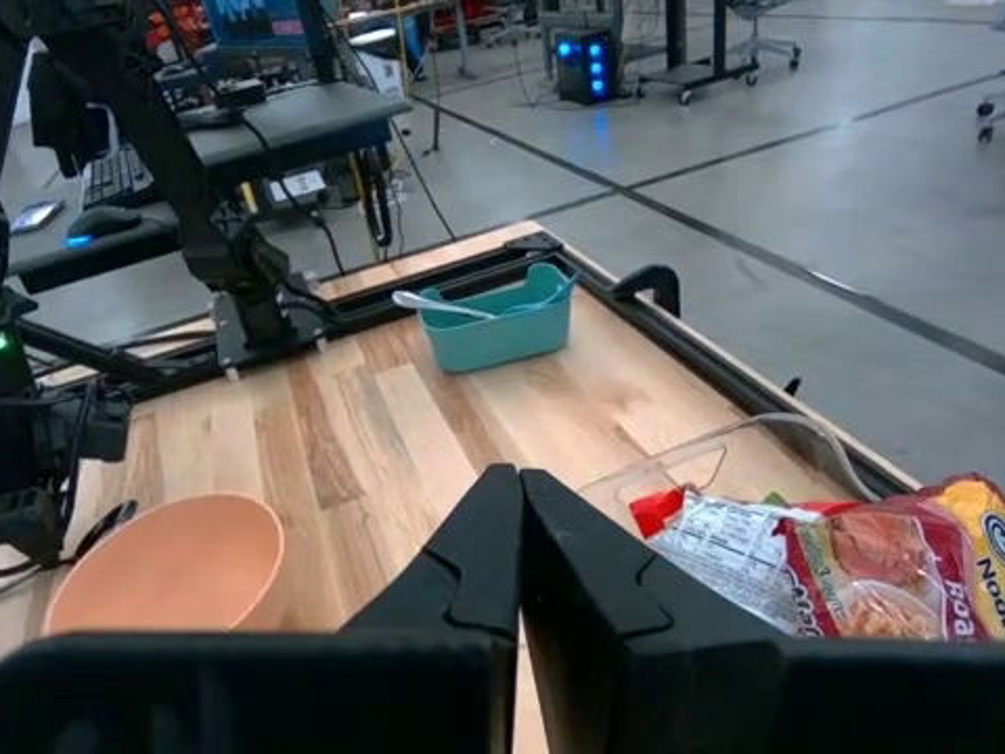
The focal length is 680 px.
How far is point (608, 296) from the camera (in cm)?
75.8
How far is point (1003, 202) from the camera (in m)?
2.673
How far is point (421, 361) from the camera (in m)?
0.736
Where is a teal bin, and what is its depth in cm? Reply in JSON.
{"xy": [478, 344], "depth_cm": 67.9}
